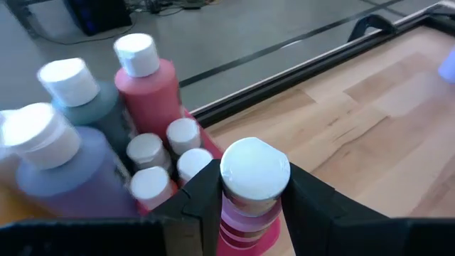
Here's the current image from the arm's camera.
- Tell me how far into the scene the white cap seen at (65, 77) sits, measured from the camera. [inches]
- 5.7in
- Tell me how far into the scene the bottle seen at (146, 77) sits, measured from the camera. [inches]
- 7.0in
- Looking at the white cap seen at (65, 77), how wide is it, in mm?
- 28mm
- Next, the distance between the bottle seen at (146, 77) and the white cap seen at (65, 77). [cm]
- 5.2cm
